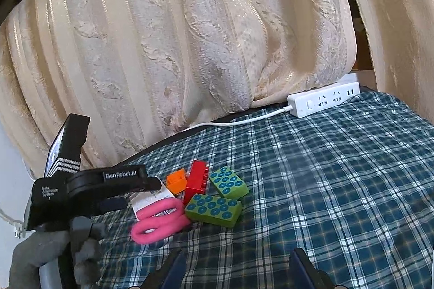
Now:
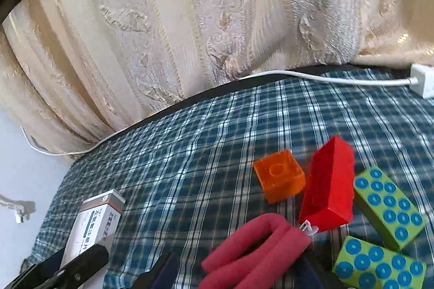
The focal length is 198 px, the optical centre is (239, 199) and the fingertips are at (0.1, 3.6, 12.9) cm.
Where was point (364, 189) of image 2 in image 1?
[213, 177]
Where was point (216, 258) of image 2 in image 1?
[143, 215]
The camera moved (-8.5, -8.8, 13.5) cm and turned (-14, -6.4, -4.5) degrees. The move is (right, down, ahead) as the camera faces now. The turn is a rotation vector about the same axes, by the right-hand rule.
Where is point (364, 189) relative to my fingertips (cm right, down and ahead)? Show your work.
Same point in image 1: (213, 177)
Lens distortion: too large to triangulate
Estimated depth ≈ 11.6 cm
Right of the camera ≈ 8.5 cm
Down from the camera ≈ -0.7 cm
Offset = (right, down, depth) - fingertips = (8.5, -0.7, 11.6) - (0.1, 3.6, 12.9) = (8.4, -4.3, -1.3) cm
Is that point where the fingertips would close? no
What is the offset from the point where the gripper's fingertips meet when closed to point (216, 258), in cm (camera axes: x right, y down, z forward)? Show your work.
Same point in image 1: (143, 215)
Lens distortion: small
Corrected for the turn = (143, 215) rotated by (14, 6.4, 4.5) degrees = (169, 160)
Parallax in y = 160 - 258 = -98 px
Pixels from centre = 160 - 199 = -39 px
Depth = (focal length * move down - pixels from centre * move ahead) / parallax = (198 * (-8.8) - (-39) * 13.5) / (-98) = (-1742.4 - (-526.5)) / (-98) = -1215.9 / (-98) = 12.4 cm
Right of the camera = (x - centre x) * depth / focal length = (216 - 239) * 12.4 / 198 = -1.4 cm
Down from the camera = (y - centre y) * depth / focal length = (258 - 199) * 12.4 / 198 = 3.7 cm
Offset = (right, down, depth) - fingertips = (-1.4, 3.7, 12.4) - (0.1, 3.6, 12.9) = (-1.5, 0.1, -0.5) cm
Is that point where the fingertips would close? yes
